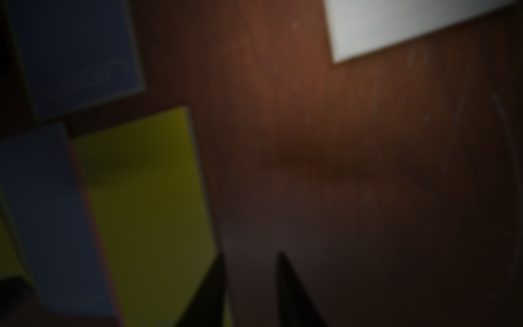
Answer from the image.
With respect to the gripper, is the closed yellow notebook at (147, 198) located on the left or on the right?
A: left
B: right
A

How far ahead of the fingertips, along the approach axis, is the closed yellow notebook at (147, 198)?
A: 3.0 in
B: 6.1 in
A

